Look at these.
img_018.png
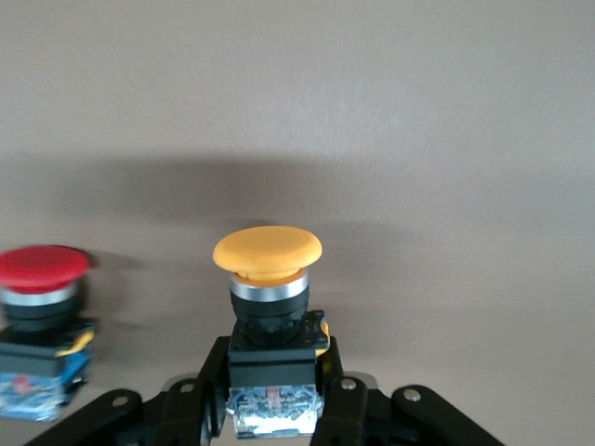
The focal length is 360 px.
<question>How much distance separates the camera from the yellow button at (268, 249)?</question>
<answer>0.130 m</answer>
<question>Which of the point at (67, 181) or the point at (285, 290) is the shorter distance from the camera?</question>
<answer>the point at (285, 290)</answer>
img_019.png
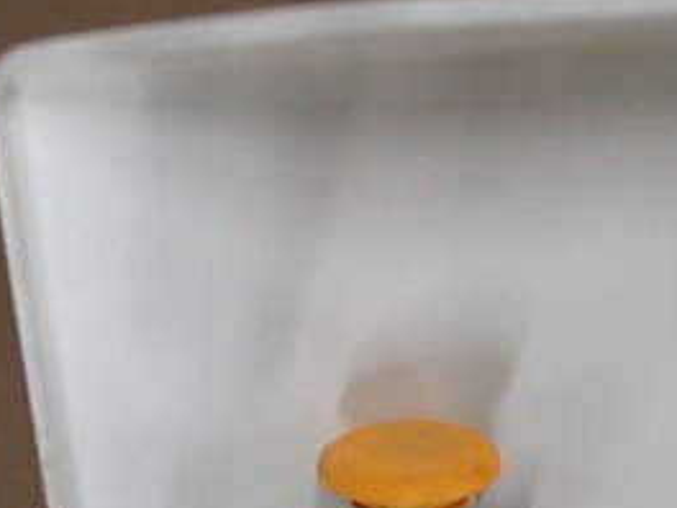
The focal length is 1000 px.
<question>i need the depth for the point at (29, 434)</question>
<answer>0.436 m</answer>
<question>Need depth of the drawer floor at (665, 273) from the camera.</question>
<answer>0.217 m</answer>
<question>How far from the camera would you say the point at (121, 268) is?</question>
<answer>0.211 m</answer>
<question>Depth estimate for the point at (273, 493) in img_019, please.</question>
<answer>0.225 m</answer>
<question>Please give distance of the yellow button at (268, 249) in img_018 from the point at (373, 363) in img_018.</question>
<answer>0.112 m</answer>
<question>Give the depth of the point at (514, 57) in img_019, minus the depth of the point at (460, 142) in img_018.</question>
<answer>0.027 m</answer>
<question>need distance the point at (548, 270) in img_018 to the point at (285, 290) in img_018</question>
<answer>0.155 m</answer>
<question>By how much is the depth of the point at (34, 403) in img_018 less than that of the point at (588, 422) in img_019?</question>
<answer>0.055 m</answer>
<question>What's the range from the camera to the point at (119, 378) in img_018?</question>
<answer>0.197 m</answer>
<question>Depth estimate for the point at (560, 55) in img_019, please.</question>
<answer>0.205 m</answer>
